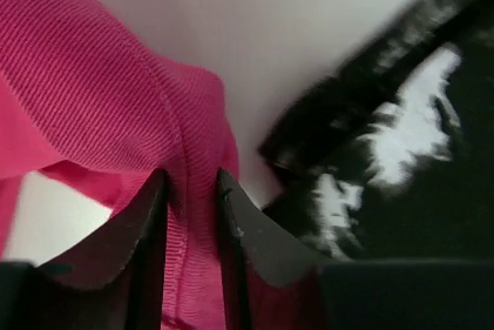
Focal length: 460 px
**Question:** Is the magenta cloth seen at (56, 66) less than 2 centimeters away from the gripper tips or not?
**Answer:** No.

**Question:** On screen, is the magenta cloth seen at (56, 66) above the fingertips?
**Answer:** Yes.

